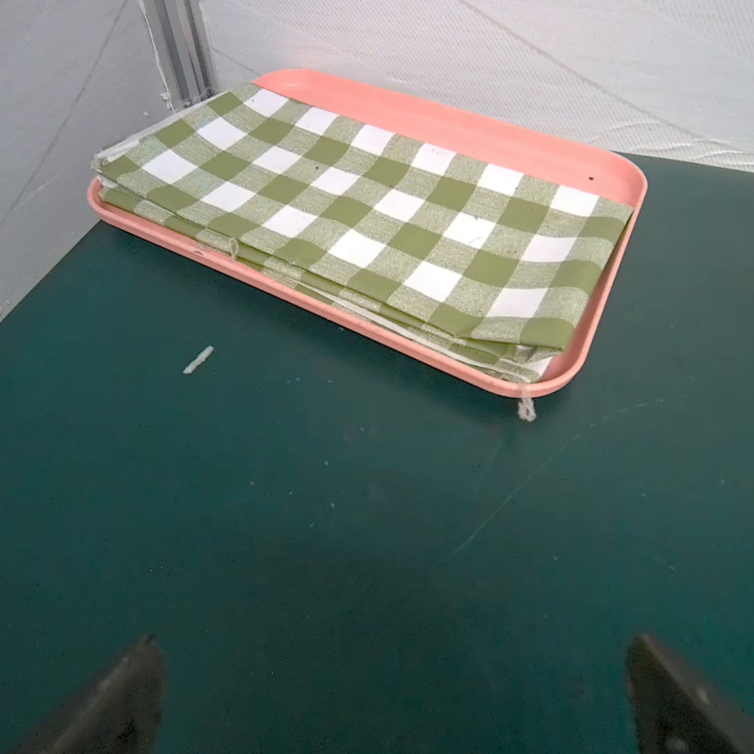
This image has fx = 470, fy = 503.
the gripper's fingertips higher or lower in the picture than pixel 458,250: lower
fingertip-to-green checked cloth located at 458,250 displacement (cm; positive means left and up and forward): [-3.4, 4.7, 18.9]
